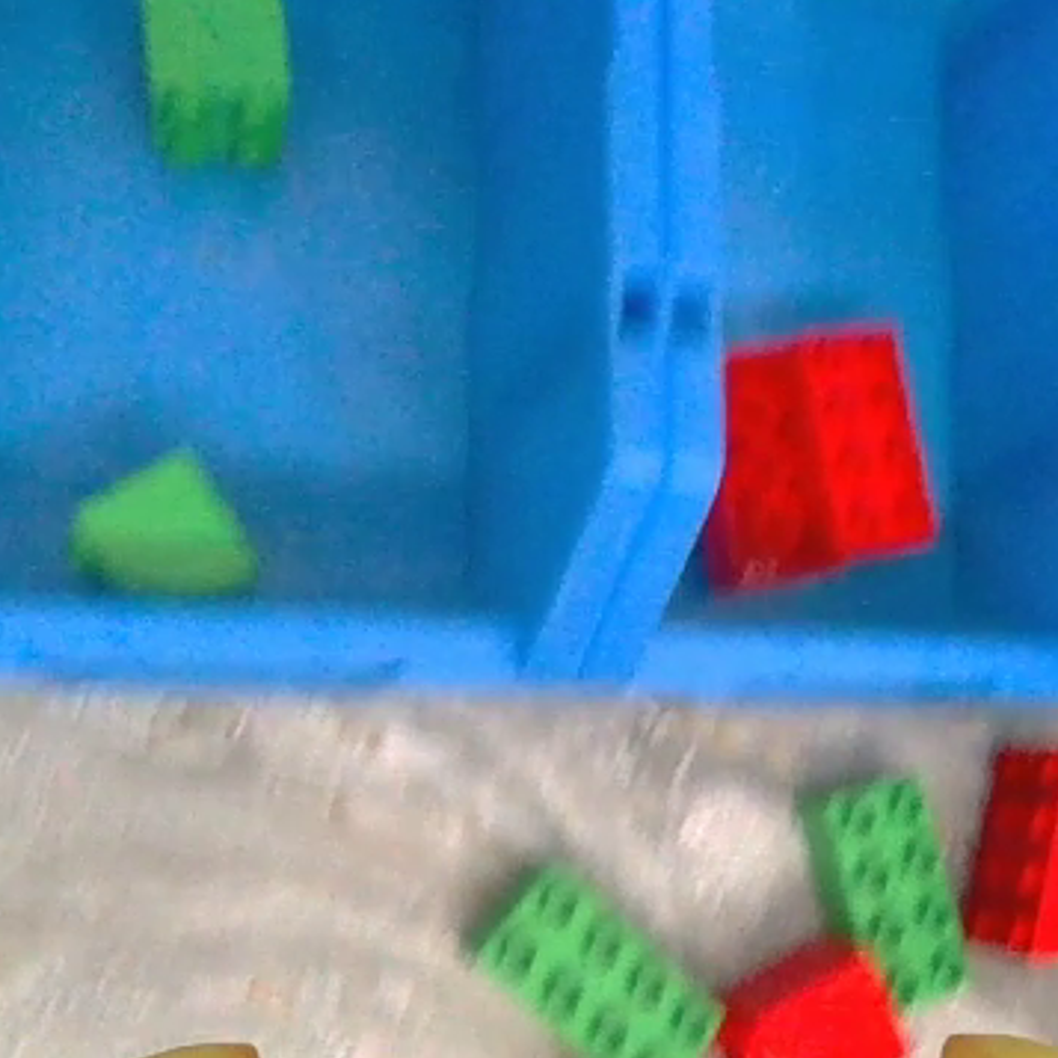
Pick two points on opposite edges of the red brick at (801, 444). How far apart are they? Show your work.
Physical span ≈ 6.8 cm
Endpoints: (782, 338), (827, 579)
Span in pixels = sqrt((827 - 782)^2 + (579 - 338)^2) = 245 px
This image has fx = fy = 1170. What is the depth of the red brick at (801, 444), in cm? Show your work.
Distance = focal length * physical span / span in pixels = 1170 * 6.8 / 245 = 32.5 cm
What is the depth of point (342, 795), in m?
0.30
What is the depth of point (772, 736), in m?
0.34
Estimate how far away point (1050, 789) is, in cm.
33.4
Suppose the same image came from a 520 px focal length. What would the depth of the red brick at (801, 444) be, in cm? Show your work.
Distance = focal length * physical span / span in pixels = 520 * 6.8 / 245 = 14.4 cm
